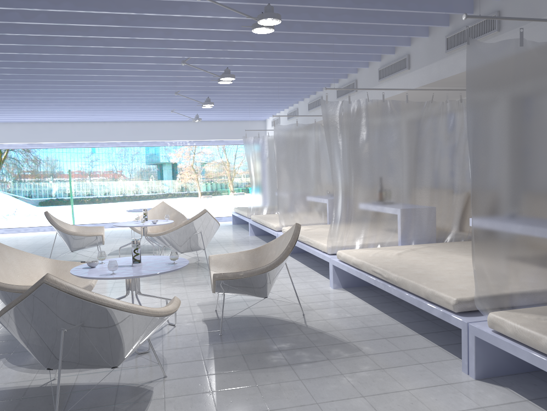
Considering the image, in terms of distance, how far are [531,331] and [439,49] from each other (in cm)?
317

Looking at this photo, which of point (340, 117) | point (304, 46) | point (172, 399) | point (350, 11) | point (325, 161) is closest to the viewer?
point (172, 399)

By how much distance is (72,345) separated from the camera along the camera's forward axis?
2.33m

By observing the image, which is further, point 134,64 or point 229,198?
point 229,198

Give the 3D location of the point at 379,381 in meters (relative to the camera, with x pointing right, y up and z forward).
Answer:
(0.59, -0.97, 2.69)

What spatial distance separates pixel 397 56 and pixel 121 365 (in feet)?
14.0

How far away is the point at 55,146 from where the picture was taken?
433 inches

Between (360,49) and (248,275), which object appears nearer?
(248,275)

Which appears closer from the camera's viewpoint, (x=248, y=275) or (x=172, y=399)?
(x=172, y=399)

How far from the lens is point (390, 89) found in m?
4.91

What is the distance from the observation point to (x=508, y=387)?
8.46 feet

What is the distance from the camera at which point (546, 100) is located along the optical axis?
109 inches

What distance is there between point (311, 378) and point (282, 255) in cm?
106

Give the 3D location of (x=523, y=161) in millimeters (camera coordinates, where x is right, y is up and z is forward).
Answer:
(1410, 246, 2745)

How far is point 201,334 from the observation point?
141 inches

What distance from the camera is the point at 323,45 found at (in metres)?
5.28

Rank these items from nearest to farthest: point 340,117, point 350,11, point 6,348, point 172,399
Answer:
1. point 172,399
2. point 6,348
3. point 350,11
4. point 340,117

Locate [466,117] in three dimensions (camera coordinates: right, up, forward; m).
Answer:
(2.02, 0.92, 5.09)

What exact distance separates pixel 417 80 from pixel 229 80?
2072mm

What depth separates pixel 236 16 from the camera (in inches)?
158

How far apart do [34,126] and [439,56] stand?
30.2 feet

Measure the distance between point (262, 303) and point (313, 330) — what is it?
2.87 feet

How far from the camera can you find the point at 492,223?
2.73m
